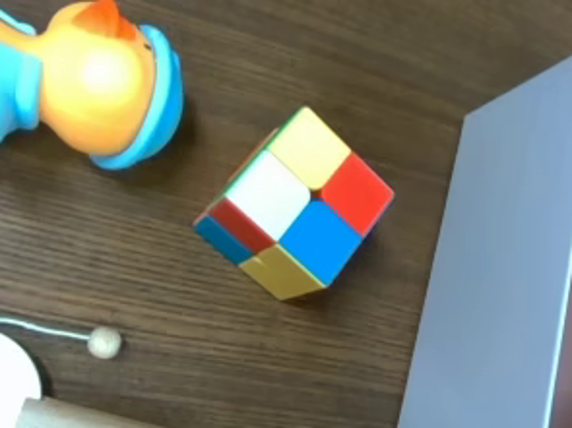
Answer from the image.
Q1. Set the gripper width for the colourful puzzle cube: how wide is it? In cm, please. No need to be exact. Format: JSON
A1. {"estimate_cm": 5}

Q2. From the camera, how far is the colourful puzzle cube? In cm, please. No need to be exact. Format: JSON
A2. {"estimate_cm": 23}

